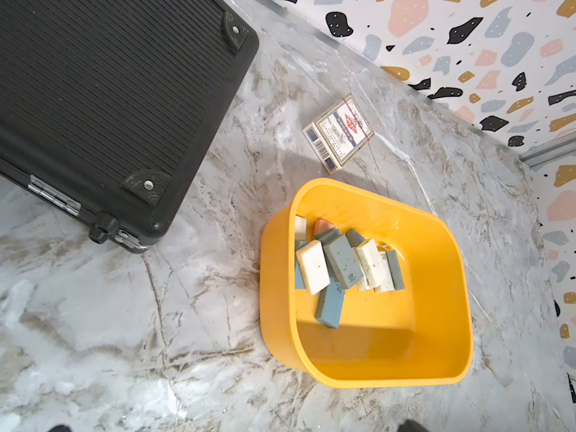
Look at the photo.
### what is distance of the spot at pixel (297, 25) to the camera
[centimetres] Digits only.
44.4

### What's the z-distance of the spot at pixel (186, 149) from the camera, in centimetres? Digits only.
22.8

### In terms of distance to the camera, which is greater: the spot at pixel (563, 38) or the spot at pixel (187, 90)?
spot at pixel (563, 38)

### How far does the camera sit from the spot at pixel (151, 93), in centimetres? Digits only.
22.4

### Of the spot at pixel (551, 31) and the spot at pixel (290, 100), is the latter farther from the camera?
No.

